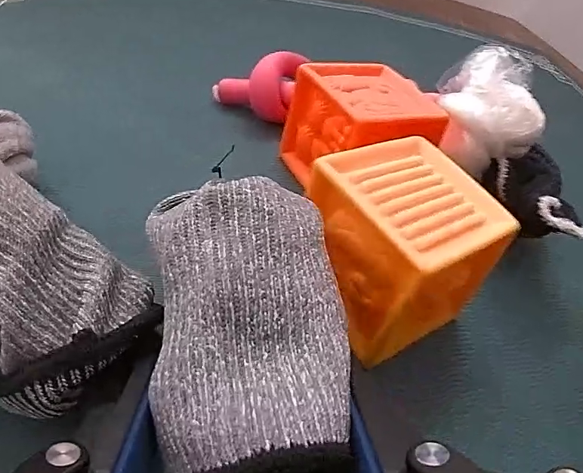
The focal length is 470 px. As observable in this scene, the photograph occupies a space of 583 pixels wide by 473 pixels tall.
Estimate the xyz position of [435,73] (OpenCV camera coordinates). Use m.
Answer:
(0.125, -0.138, 0.370)

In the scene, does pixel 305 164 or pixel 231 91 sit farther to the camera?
pixel 231 91

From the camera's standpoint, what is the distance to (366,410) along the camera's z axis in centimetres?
9.3

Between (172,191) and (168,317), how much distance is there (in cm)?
11.1

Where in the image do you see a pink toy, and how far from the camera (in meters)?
(257, 87), 0.241 meters

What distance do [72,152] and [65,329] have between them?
0.133 m

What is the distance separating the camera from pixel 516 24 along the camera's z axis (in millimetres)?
667

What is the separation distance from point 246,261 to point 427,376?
3.75 inches

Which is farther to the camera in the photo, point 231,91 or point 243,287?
point 231,91

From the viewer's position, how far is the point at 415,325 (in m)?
0.148

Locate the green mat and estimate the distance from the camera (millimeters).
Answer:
(89, 76), 266 millimeters

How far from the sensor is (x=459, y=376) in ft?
0.536

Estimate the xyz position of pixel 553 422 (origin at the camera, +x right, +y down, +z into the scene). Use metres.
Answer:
(0.106, 0.073, 0.155)

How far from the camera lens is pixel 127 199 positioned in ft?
0.640

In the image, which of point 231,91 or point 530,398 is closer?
point 530,398

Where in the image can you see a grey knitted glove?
(248, 317)

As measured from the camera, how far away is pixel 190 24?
13.74 inches

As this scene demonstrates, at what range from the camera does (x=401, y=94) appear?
19.5 cm

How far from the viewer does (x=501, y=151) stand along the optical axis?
19.5cm

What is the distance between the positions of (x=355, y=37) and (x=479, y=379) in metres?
0.327
